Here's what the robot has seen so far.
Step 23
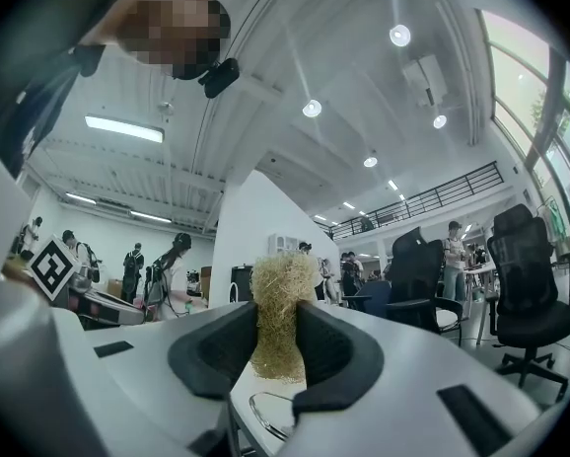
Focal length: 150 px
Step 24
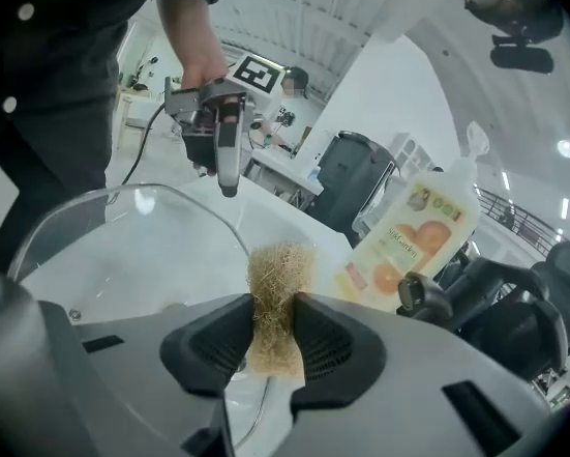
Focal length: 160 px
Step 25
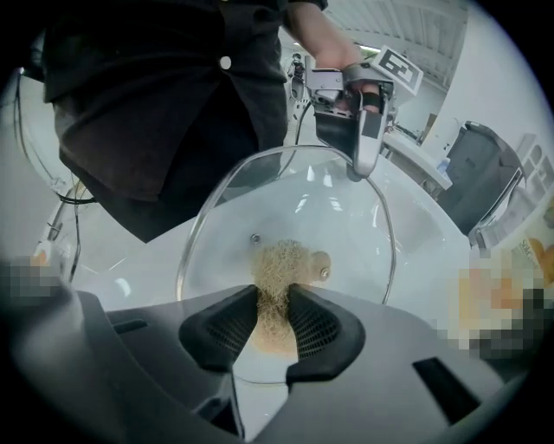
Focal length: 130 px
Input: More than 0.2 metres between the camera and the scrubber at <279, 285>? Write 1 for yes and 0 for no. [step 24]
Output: 0
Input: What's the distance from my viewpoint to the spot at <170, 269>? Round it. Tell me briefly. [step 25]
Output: 0.1 metres from the camera.
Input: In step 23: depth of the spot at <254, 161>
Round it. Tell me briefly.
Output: Somewhere near 1.9 metres.
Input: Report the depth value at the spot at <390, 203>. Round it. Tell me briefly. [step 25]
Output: Its depth is about 0.2 metres.
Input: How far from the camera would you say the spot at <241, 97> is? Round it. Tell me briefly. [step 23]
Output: The depth is 1.3 metres.
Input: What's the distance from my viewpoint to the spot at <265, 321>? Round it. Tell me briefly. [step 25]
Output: I'd estimate 0.1 metres.
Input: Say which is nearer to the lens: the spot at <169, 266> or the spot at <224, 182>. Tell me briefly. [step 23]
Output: The spot at <169, 266> is closer to the camera.
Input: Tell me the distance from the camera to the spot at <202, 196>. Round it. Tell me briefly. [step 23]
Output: Its depth is about 3.1 metres.
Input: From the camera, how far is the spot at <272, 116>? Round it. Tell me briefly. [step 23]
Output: It's about 1.3 metres away.
